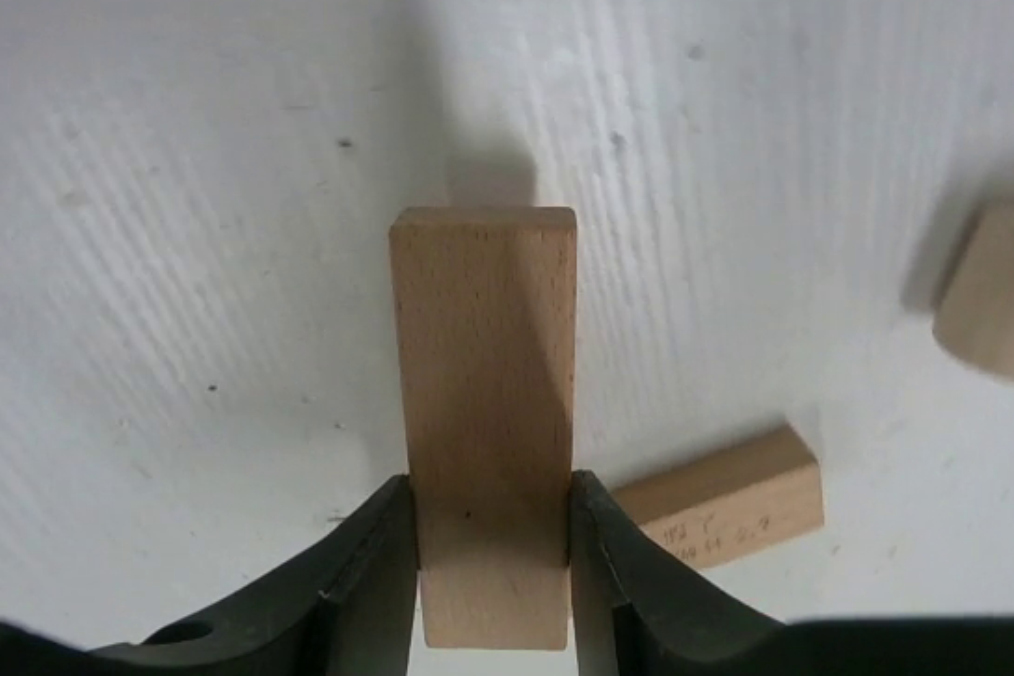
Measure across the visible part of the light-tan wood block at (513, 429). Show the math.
Real span: about 2.9 cm
Edge pixels: (406, 429), (572, 429)
Span in pixels = 572 - 406 = 166 px
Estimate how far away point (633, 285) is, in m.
0.151
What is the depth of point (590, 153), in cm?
13.4
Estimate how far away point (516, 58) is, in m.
0.122
